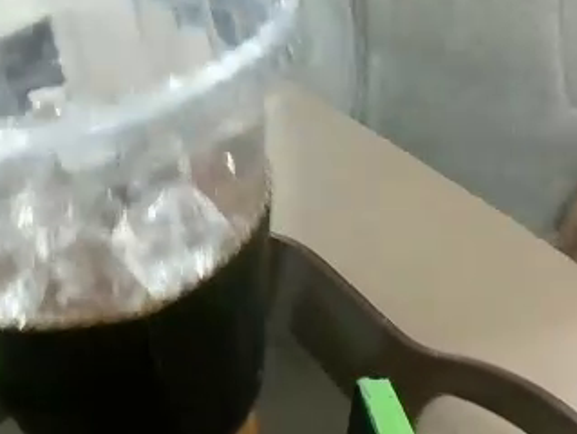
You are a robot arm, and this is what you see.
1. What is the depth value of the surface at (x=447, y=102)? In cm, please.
Looks like 42.2 cm.
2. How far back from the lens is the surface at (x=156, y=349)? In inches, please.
Around 4.4 in.
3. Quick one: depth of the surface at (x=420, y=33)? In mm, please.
Roughly 409 mm.
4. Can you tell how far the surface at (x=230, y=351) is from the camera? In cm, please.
Somewhere near 12.8 cm.
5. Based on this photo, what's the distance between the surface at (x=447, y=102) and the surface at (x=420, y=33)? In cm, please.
Looks like 4.9 cm.
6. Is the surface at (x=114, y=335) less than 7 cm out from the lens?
no
